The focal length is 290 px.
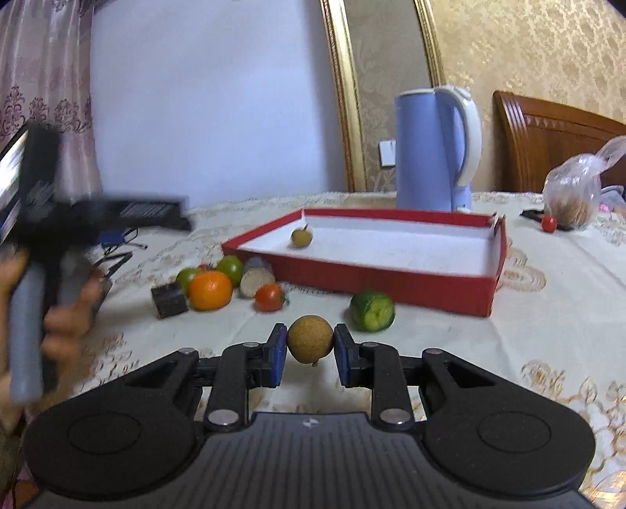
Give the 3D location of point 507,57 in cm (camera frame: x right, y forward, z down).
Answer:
(82.9, 78.4, -85.6)

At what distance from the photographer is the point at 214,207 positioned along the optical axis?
87.7cm

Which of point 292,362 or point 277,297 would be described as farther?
point 277,297

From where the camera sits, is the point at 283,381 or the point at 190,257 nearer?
the point at 283,381

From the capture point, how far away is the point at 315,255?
37.8cm

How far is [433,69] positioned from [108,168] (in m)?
1.539

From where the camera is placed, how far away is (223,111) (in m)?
1.062

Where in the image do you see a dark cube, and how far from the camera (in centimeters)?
(168,299), 26.4 centimeters

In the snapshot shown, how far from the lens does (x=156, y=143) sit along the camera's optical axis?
1128 mm

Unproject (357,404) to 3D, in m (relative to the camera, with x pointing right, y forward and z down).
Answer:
(0.027, 0.152, 0.082)

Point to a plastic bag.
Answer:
(575, 192)

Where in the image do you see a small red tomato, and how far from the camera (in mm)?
(549, 224), 340 mm

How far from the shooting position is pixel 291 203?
2.413 feet

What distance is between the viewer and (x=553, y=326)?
169mm

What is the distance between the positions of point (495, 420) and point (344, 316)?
0.196 meters

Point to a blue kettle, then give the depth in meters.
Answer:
[436,150], 0.436 meters

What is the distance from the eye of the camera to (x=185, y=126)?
1.094 meters

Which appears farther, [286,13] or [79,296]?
[286,13]

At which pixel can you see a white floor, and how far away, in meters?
(390, 250), 0.357 meters

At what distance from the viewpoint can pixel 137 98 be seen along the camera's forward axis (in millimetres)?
1051

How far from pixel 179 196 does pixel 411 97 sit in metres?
1.094

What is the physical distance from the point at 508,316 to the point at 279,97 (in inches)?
44.03
